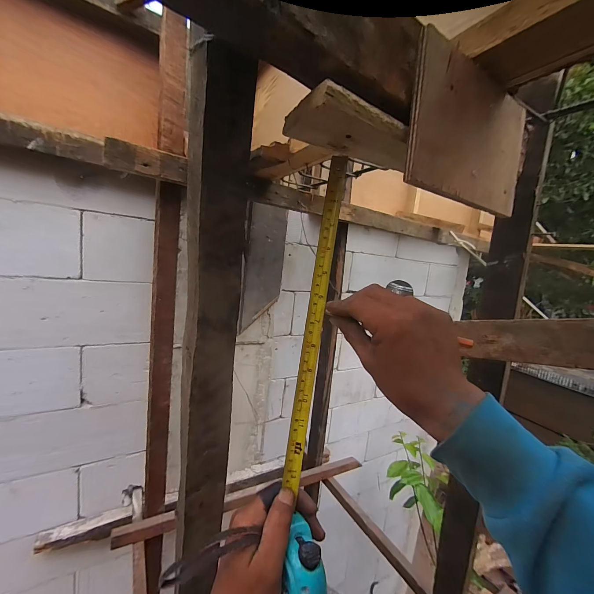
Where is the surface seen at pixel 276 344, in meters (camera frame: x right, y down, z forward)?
(-0.090, 0.206, 1.208)

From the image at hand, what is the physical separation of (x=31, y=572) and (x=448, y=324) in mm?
1402

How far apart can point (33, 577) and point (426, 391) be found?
1.389m

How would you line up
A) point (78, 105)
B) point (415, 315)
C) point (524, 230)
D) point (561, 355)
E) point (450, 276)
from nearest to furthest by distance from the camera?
point (415, 315) → point (561, 355) → point (524, 230) → point (78, 105) → point (450, 276)

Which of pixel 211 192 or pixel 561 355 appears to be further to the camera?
pixel 561 355

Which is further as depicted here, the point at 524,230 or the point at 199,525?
the point at 524,230

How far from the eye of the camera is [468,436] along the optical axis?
0.191 m

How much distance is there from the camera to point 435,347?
0.208m

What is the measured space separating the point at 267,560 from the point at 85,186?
3.227ft

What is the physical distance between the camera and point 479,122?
0.982 ft

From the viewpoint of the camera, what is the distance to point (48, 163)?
748 millimetres

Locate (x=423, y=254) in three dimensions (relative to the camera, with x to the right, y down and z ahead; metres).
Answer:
(0.735, -0.245, 1.636)

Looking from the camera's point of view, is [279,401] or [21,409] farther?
[279,401]

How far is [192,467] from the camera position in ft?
0.899

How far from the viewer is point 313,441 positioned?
1.160 meters

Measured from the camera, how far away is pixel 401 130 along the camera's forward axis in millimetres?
257

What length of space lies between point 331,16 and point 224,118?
104 mm

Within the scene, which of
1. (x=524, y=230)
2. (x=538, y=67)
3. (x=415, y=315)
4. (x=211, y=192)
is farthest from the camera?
(x=524, y=230)

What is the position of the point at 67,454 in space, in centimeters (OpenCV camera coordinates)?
(-70.6, 48.6, 86.4)

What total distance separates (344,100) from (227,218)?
131 mm

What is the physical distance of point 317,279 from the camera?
293mm

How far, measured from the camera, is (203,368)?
0.860ft

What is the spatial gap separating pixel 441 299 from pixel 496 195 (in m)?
1.538
